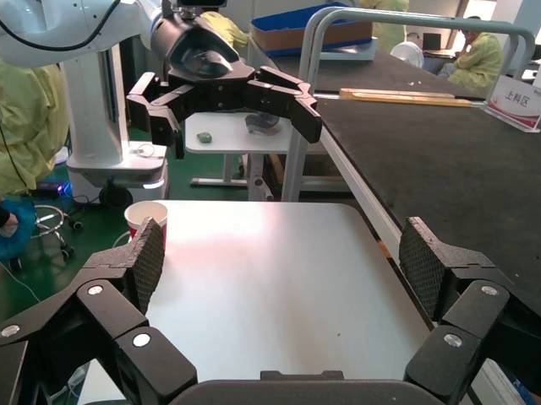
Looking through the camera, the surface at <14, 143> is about 135.7 centimeters away.
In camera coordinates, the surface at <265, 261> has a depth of 78.0 centimeters.
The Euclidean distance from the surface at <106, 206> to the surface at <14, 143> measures 88.0 centimeters.
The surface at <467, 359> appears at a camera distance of 7.6 centimeters.
